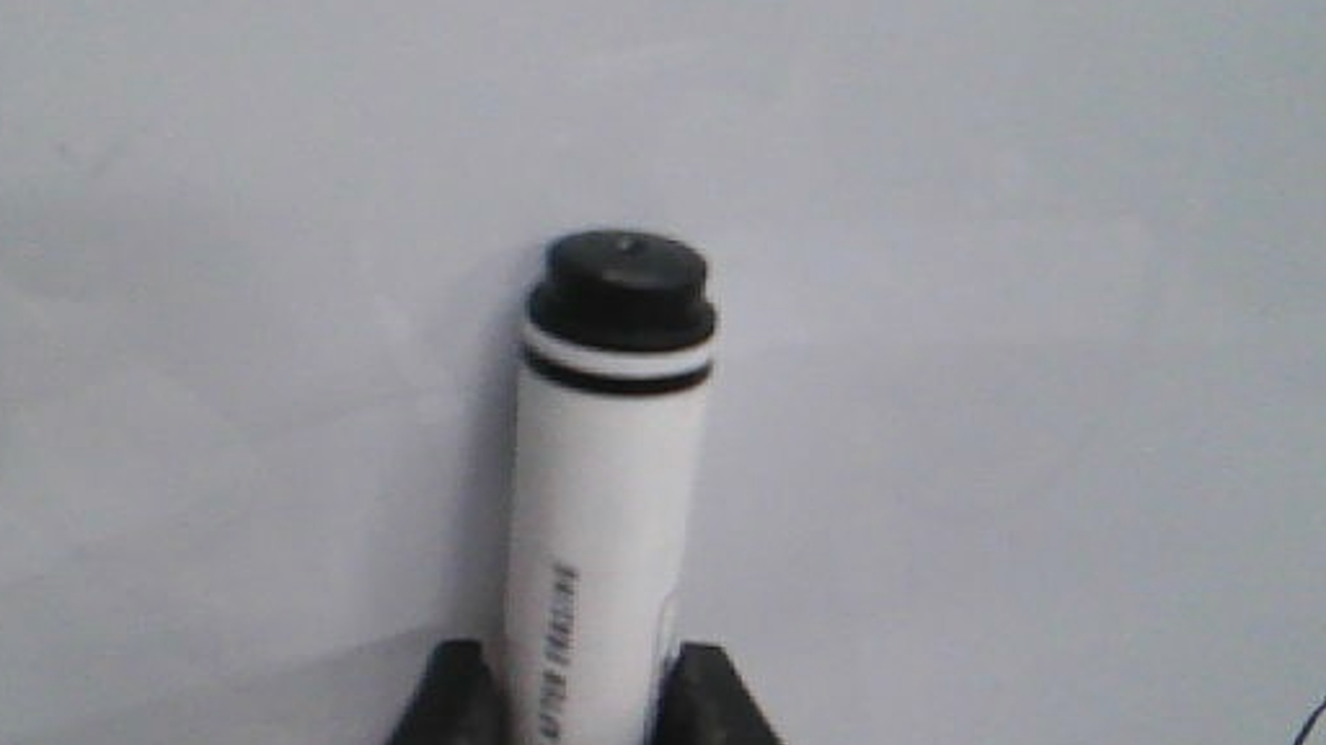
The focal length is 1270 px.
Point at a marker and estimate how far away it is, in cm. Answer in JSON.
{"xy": [619, 322], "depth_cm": 9.6}
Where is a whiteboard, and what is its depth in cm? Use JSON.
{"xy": [182, 130], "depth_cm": 8.7}
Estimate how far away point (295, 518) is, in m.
0.106
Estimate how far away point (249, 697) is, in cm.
11.6
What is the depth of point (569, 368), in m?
0.096
